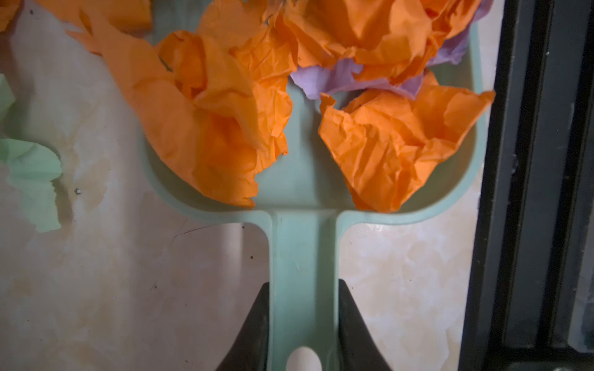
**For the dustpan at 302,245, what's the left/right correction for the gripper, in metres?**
0.002 metres right.

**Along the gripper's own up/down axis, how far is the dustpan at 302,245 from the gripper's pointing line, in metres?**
0.030 metres up.

